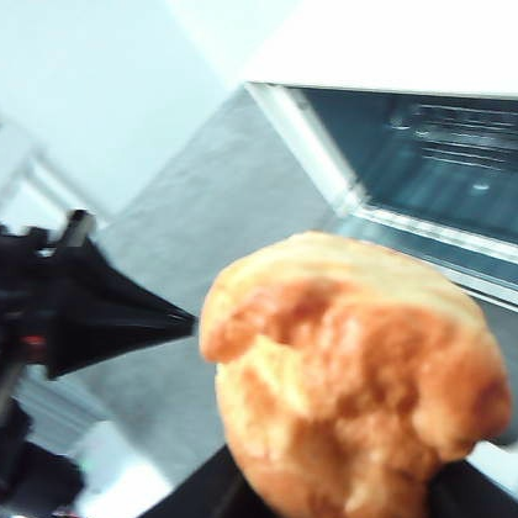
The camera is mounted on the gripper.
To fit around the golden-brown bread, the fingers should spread 4.7 cm.
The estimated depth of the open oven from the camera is 47.9 cm.
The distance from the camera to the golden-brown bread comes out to 8.0 cm.
